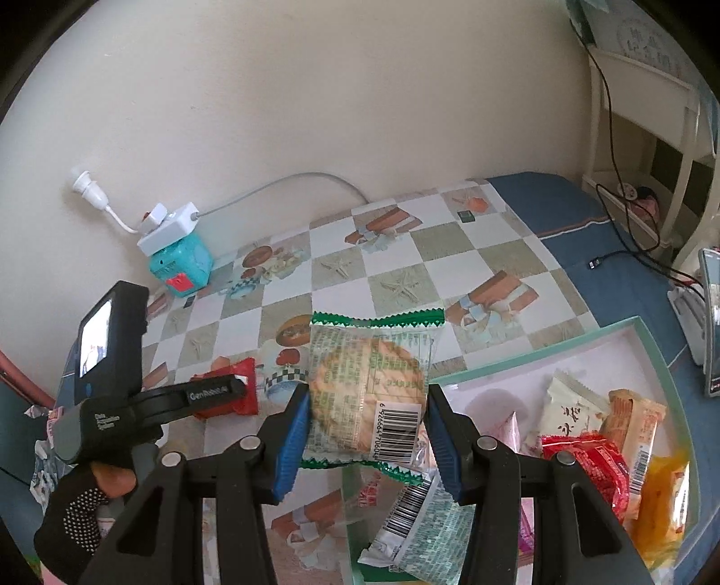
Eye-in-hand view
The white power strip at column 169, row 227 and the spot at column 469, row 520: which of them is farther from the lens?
the white power strip at column 169, row 227
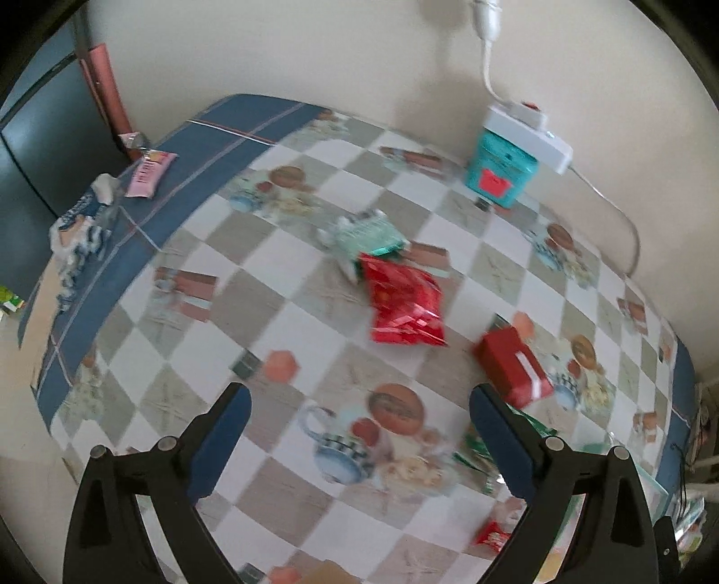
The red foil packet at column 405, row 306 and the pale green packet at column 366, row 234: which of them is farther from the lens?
the pale green packet
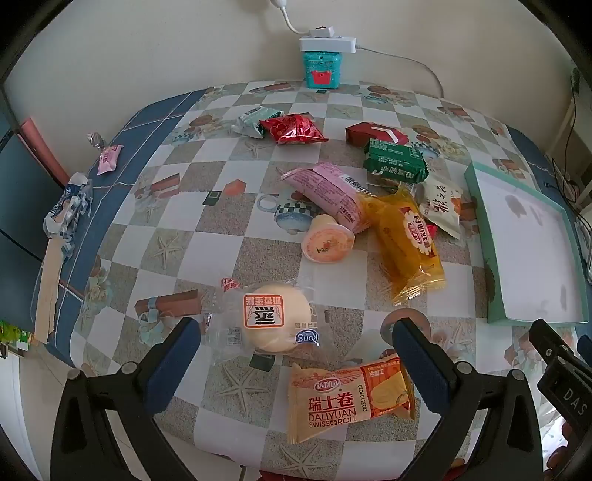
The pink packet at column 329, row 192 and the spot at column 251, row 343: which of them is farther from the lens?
the pink packet at column 329, row 192
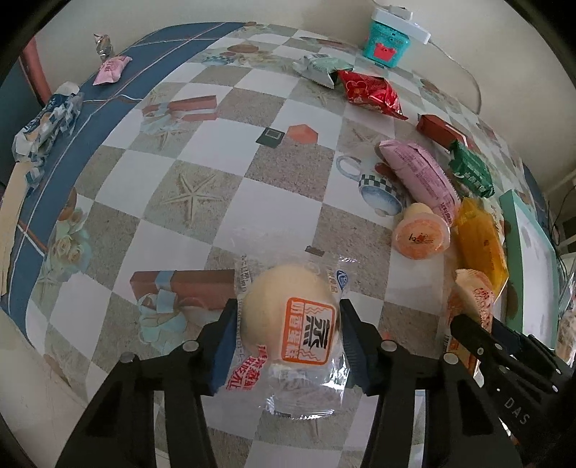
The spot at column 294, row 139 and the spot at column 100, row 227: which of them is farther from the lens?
the spot at column 294, row 139
